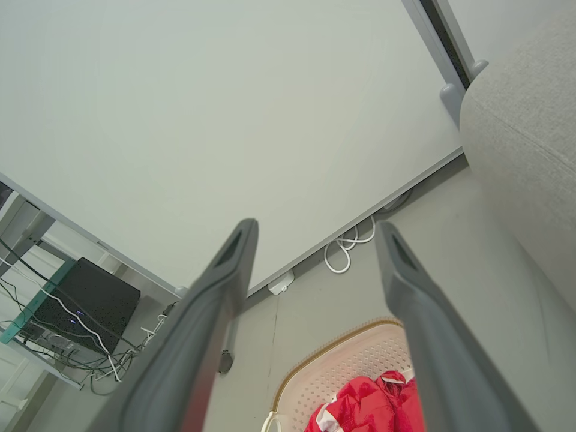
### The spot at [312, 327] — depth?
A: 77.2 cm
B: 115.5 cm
A

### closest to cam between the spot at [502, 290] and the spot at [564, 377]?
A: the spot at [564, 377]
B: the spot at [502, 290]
A

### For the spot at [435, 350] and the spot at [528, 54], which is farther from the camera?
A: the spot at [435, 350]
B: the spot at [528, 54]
B

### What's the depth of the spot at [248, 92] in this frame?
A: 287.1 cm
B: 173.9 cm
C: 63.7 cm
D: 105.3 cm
C

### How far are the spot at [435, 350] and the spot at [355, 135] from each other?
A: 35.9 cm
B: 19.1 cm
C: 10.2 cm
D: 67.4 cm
D

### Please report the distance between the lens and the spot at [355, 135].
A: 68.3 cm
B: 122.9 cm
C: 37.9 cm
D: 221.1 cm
A

